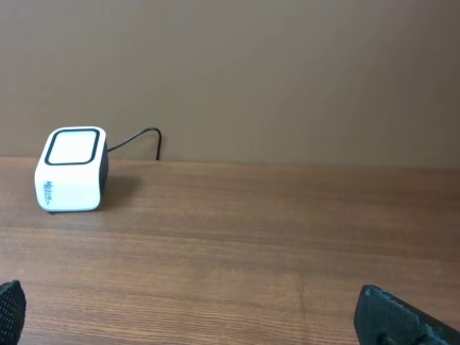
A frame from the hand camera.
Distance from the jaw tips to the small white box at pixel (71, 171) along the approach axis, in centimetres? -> About 35.7 cm.
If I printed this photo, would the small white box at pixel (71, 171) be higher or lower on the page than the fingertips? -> Higher.
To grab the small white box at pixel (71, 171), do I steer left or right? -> Left.
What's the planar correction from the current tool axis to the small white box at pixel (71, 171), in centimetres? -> Left: 16.5 cm, down: 12.1 cm.
